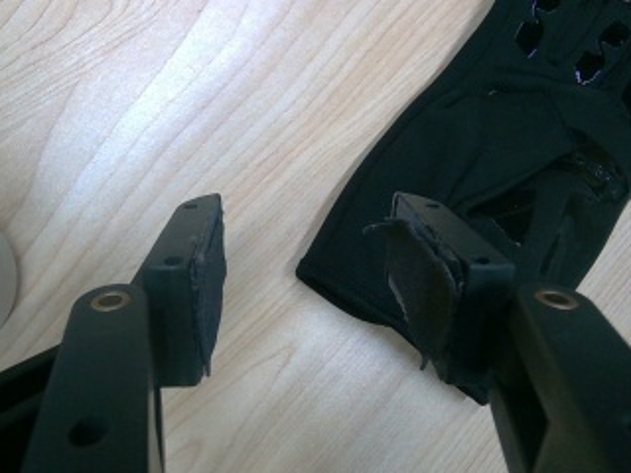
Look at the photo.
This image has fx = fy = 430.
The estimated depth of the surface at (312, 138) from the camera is 181 mm.
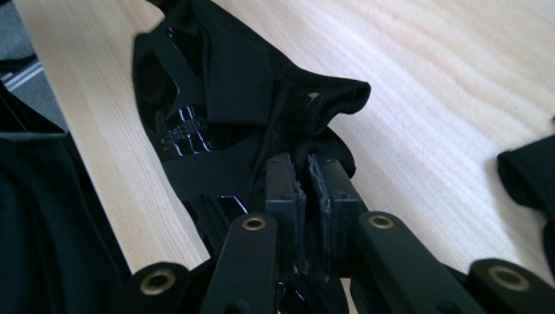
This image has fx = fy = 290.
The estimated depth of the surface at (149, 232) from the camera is 178 mm.
